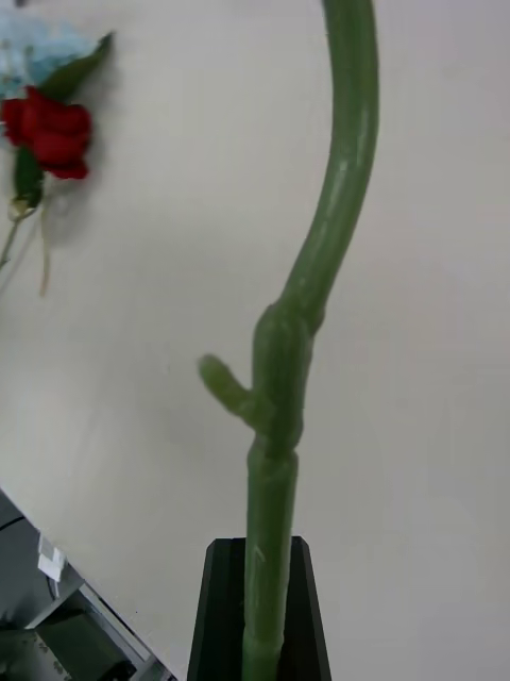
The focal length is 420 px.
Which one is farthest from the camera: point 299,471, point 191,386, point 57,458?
point 57,458

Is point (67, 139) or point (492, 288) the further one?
point (67, 139)

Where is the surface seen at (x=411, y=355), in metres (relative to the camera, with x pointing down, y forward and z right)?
(0.009, 0.284, 0.110)

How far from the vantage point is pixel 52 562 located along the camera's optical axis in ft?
4.846

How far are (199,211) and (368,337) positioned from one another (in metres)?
0.190

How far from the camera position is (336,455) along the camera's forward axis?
30.7 centimetres

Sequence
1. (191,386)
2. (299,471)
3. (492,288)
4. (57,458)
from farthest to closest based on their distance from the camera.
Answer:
(57,458) > (191,386) > (299,471) > (492,288)

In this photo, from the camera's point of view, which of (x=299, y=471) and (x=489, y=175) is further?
(x=299, y=471)

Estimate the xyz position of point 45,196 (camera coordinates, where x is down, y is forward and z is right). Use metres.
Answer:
(-0.172, 0.489, -0.241)

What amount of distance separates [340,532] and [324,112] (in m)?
0.317

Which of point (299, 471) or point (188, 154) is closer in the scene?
point (299, 471)

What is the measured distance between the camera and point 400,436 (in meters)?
0.286

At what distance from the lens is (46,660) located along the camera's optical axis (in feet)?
1.763

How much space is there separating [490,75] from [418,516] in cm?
29.2

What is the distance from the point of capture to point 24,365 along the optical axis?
497 millimetres

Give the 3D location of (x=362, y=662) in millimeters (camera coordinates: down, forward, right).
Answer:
(227, 293, 80)

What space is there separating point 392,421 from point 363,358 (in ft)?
0.158

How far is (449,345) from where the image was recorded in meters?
0.272

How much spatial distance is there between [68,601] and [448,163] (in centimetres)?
76.9

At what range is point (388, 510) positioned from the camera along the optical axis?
28.7 centimetres

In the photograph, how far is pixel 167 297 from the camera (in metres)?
0.391

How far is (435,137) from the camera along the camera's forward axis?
0.281 metres

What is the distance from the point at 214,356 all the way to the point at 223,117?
0.212 m
